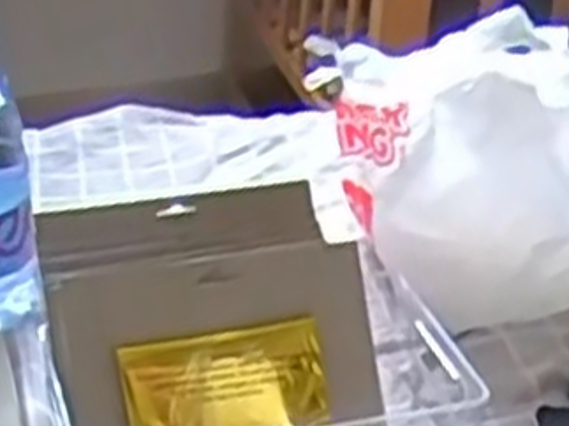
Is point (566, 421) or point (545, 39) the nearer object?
point (566, 421)

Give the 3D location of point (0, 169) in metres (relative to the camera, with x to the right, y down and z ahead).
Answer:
(-0.205, -0.031, 0.906)

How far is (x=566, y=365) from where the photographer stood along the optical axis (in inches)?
35.78

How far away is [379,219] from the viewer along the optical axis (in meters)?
0.963

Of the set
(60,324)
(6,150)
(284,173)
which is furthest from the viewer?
(284,173)

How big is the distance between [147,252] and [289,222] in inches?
3.83

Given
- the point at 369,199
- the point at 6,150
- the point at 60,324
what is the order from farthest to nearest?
the point at 369,199
the point at 6,150
the point at 60,324

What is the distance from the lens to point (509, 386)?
0.890m

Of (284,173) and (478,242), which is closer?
(478,242)

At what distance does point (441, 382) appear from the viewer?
2.945 feet

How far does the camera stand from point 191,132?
120.8 centimetres

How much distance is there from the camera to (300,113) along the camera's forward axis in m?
1.212

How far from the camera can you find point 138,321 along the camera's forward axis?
0.786 metres

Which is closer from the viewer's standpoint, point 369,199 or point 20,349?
point 20,349

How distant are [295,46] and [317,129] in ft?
2.071

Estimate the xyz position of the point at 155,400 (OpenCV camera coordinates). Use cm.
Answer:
(-7.8, 11.4, 76.6)

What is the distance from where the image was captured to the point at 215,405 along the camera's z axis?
2.540 ft

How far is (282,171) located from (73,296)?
42.3cm

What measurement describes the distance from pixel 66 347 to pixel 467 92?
0.346m

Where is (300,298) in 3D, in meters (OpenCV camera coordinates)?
(0.010, 0.054, 0.807)

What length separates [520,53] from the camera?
3.068ft

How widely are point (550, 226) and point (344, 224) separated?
190 millimetres

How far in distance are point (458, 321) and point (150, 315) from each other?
0.844 feet
